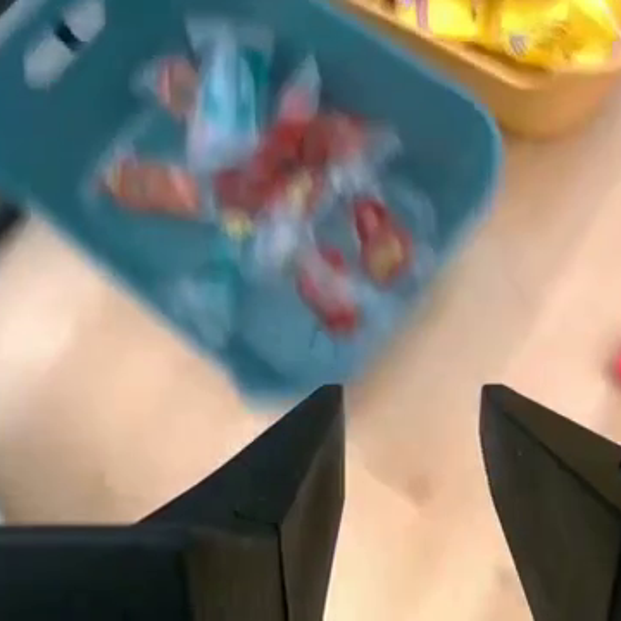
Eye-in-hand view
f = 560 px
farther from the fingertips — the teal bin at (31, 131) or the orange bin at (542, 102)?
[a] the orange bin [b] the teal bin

b

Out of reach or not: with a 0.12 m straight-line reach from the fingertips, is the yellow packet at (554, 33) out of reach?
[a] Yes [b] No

a

